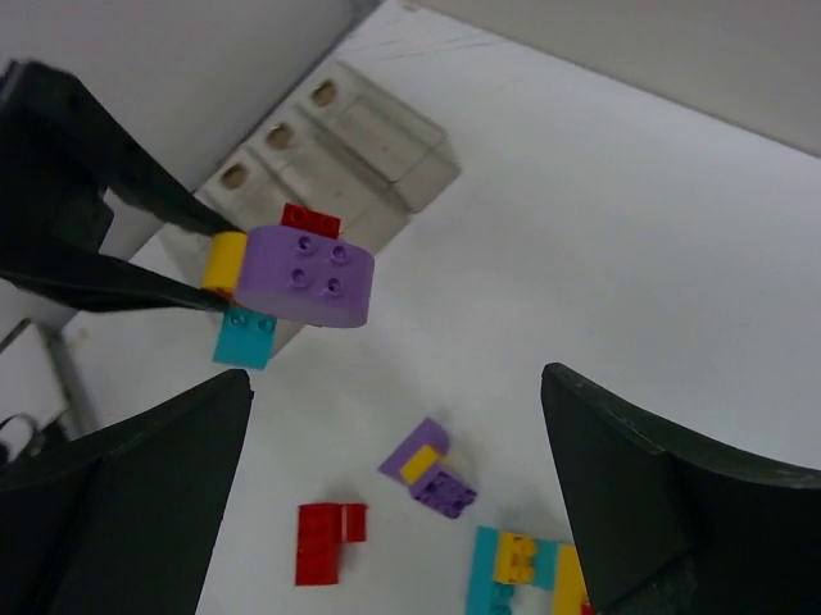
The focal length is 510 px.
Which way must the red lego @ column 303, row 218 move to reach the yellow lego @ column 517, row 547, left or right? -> right
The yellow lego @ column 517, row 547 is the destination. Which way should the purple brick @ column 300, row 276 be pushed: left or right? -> right
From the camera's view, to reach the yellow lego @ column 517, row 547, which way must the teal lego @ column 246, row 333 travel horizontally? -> right
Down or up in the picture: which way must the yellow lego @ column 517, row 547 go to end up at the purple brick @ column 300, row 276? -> up
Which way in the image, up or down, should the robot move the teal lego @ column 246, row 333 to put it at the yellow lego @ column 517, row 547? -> down
